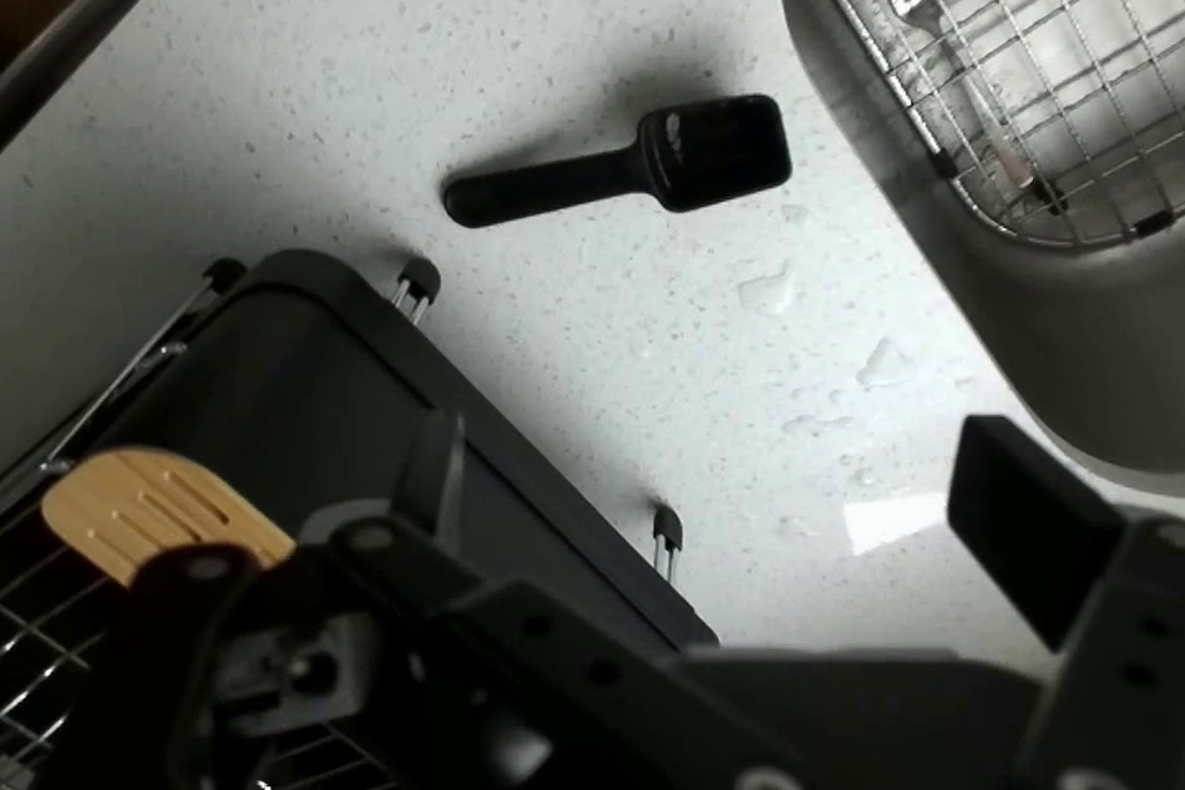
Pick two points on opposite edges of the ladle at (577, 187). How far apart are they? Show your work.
True size ≈ 14.6 cm
Edges: (455, 222), (783, 130)
Apparent size = sqrt((783 - 455)^2 + (222 - 130)^2) = 341 px
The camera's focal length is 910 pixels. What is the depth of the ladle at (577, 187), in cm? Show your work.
Depth = focal length * true size / apparent size = 910 * 14.6 / 341 = 39.0 cm
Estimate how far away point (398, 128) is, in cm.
39.9
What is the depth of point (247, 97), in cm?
40.1
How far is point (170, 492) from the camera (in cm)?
28.2
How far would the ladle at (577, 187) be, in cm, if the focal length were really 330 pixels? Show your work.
Depth = focal length * true size / apparent size = 330 * 14.6 / 341 = 14.1 cm
